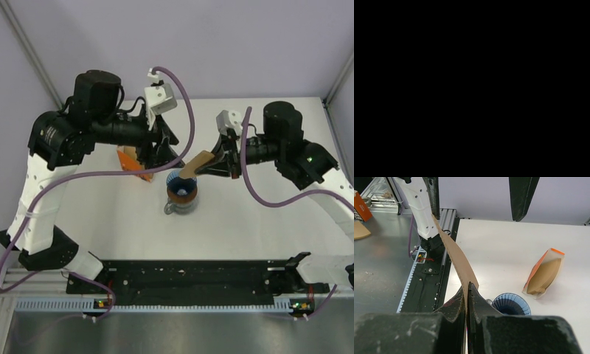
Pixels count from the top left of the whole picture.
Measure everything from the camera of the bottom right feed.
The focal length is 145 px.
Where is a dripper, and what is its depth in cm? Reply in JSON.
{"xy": [512, 304], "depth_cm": 38.8}
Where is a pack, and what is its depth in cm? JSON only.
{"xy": [544, 273], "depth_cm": 50.3}
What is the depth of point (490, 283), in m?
0.558
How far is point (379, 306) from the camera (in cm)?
50.8
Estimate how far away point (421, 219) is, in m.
0.428
